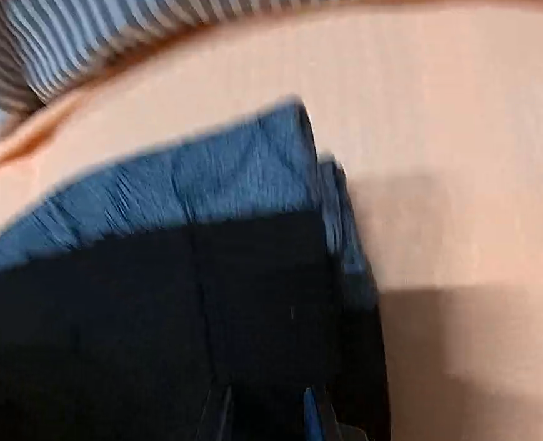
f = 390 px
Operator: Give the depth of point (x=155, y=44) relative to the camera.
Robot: 31.9 cm, roughly.
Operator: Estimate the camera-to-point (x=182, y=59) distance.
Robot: 30.6 cm from the camera.
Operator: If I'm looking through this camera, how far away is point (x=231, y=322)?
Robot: It's about 13.0 cm away.
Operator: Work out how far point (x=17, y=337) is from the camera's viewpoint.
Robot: About 16.5 cm.
